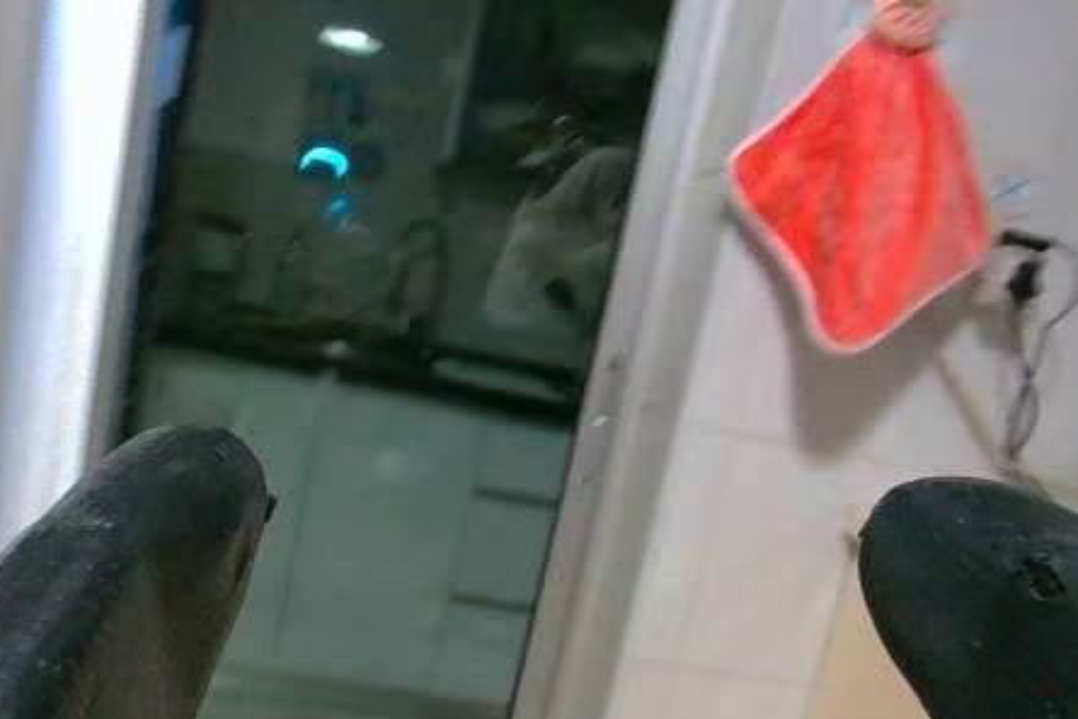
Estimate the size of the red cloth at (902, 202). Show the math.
Physical size ≈ 23.8 cm
Endpoints: (825, 69), (951, 286)
Size in the image = √((951 − 825)² + (286 − 69)²) = 251 px
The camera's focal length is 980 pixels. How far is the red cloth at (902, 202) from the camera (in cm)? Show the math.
Depth = focal length × physical size / size in the image = 980 × 23.8 / 251 = 92.9 cm
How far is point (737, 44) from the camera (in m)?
0.970
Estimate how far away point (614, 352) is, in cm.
102.2
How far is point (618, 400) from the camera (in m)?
1.015
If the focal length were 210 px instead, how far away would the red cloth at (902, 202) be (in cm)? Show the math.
Depth = focal length × physical size / size in the image = 210 × 23.8 / 251 = 19.9 cm
